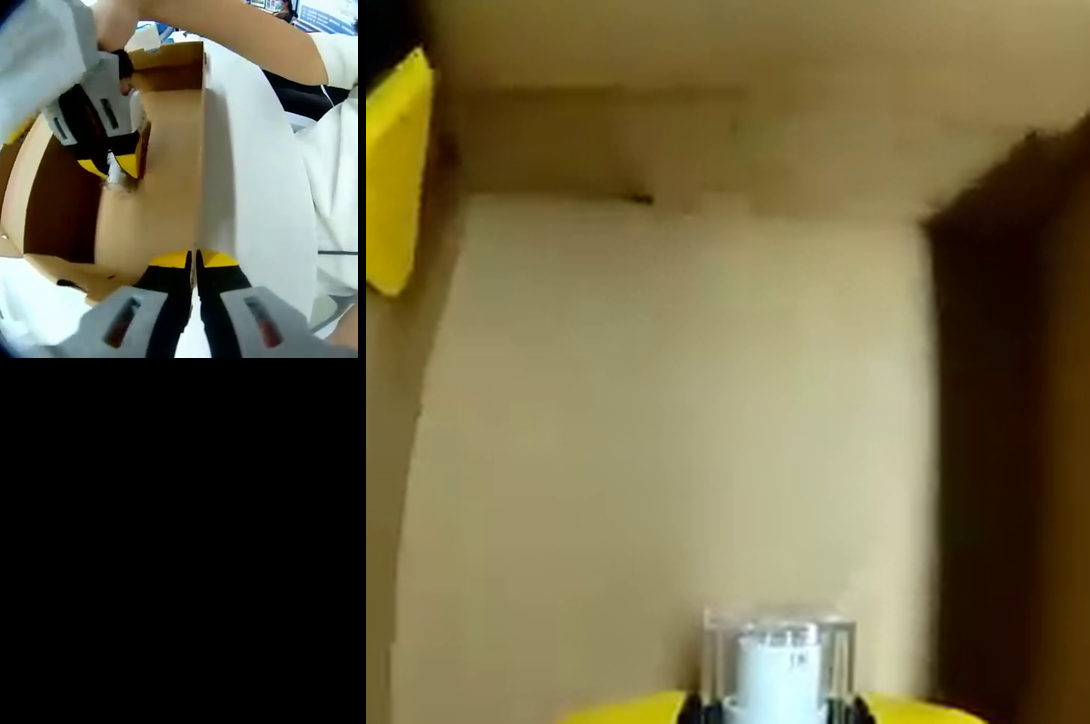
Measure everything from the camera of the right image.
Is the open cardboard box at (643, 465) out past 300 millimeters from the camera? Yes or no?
no
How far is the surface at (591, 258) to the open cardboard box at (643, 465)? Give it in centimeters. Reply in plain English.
Straight-line distance, the surface at (591, 258) to the open cardboard box at (643, 465): 5.4 centimeters.
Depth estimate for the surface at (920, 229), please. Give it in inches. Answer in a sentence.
The distance from the camera to the surface at (920, 229) is 6.1 inches.
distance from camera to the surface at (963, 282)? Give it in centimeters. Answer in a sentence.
The distance from the camera to the surface at (963, 282) is 15.1 centimeters.
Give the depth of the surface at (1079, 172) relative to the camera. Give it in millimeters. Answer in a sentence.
The distance between the lens and the surface at (1079, 172) is 115 millimeters.
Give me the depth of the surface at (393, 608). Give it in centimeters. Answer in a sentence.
The surface at (393, 608) is at a depth of 13.1 centimeters.
